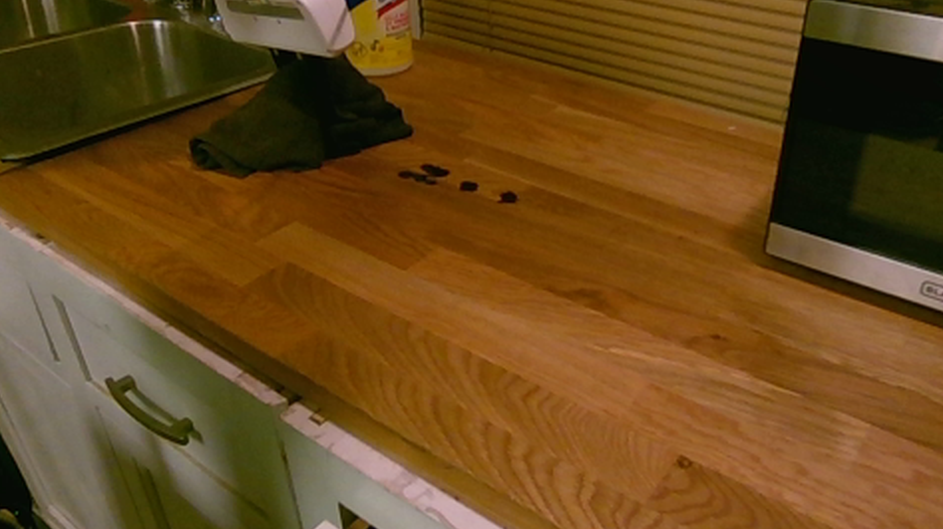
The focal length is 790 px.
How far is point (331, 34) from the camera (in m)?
0.794
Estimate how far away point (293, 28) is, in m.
0.820
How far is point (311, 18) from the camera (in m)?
0.780
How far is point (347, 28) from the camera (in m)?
0.807
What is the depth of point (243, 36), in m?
0.898
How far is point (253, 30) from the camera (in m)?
0.876
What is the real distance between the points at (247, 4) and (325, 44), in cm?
13.1
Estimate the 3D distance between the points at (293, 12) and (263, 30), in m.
0.073
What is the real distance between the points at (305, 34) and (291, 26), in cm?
2.2
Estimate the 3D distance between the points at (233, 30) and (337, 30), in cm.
18.2
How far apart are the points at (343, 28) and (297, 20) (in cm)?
4.9
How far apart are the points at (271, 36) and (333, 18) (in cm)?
10.6
